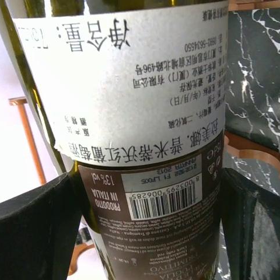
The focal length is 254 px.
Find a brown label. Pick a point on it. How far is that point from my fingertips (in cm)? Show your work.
Where the fingertips would meet: at (154, 172), depth ≈ 14.9 cm
Brown label: at (153, 227), depth ≈ 9.6 cm
Forward = object depth - fingertip depth = 9.6 - 14.9 = -5.3 cm
Right of the fingertips ≈ 0.2 cm
Down from the fingertips ≈ 1.5 cm
Straight-line distance = √(forward² + right² + down²) = √((-5.3)² + 0.2² + 1.5²) = 5.5 cm
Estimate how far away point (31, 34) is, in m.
0.070
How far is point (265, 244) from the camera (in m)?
0.079
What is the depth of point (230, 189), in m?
0.117
